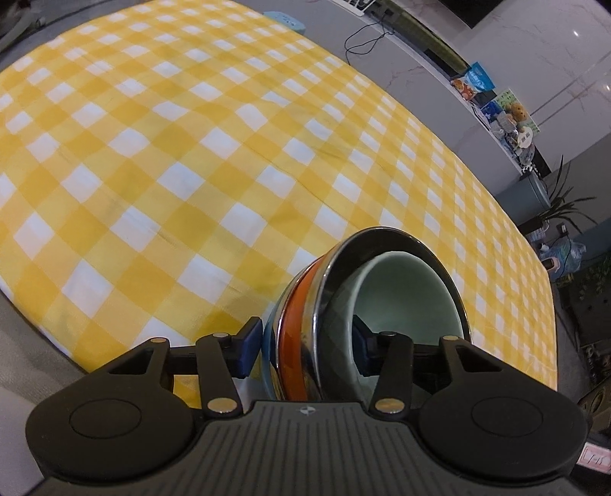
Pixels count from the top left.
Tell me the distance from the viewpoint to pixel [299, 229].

~24 centimeters

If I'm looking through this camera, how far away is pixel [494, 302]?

~36 centimeters

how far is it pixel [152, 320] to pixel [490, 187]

~198 centimeters

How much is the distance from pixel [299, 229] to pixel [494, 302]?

~33 centimeters

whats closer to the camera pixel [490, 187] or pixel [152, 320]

Pixel [152, 320]

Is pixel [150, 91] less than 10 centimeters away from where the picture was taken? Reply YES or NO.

NO

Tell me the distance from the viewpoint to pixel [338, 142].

~31 centimeters

